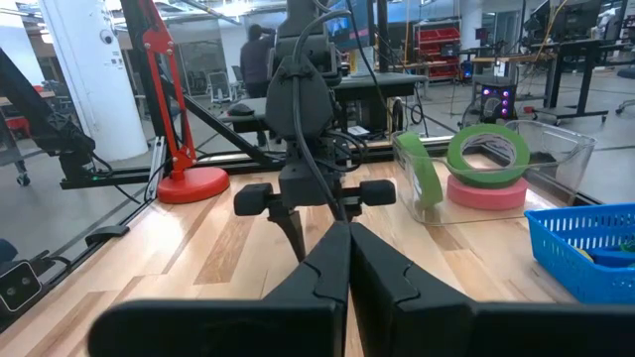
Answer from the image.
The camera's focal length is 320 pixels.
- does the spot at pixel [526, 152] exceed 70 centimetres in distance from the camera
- No
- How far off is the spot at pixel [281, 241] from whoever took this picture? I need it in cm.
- 46.6 centimetres
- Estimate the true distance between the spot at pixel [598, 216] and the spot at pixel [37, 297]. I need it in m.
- 0.665 metres
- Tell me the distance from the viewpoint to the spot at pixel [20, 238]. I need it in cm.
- 223.5 centimetres
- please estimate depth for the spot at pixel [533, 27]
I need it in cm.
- 354.3 centimetres
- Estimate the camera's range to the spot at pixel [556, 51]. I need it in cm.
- 367.1 centimetres
